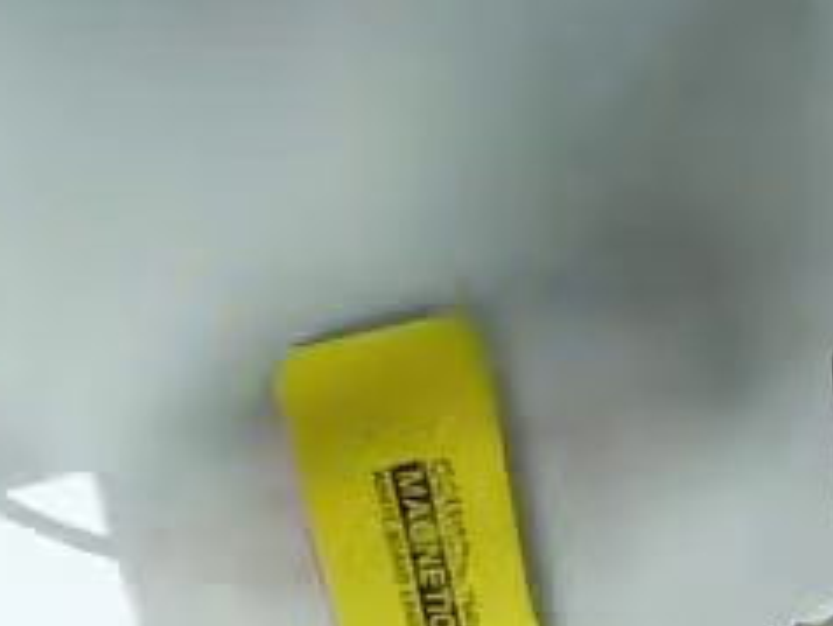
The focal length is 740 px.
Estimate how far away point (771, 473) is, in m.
0.205
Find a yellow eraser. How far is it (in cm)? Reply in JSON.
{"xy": [393, 407], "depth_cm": 17.0}
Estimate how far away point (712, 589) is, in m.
0.202
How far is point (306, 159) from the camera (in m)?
0.195
